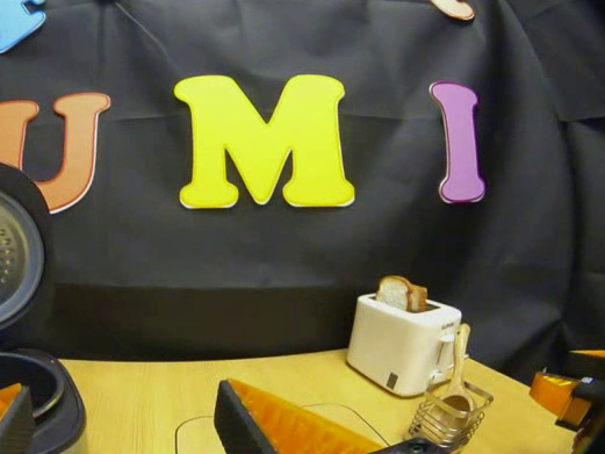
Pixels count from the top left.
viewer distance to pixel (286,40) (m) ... 0.67
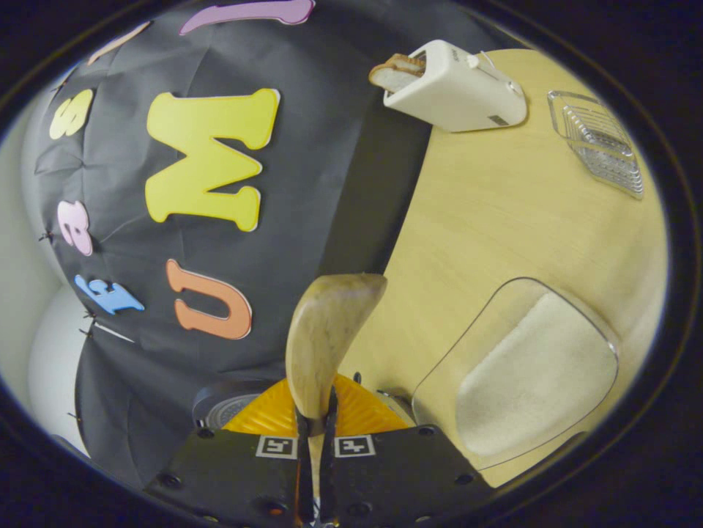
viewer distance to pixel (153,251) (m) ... 0.50
